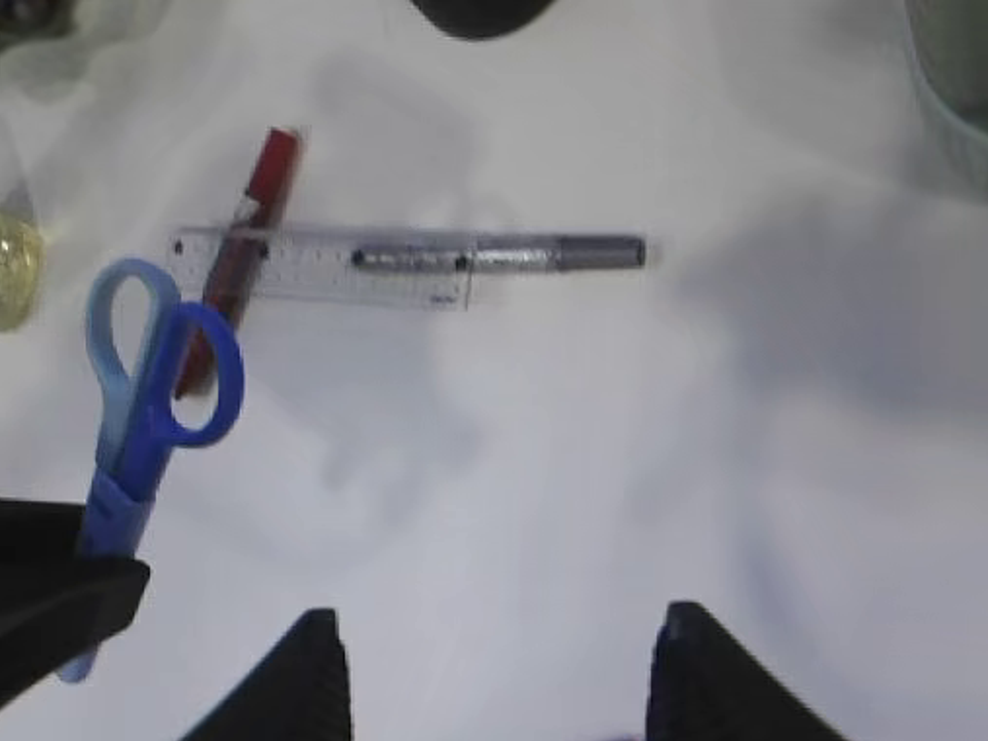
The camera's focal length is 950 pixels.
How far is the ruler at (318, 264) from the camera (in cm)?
42.2
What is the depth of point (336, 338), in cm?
42.3
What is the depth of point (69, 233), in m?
0.504
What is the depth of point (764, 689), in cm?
9.5
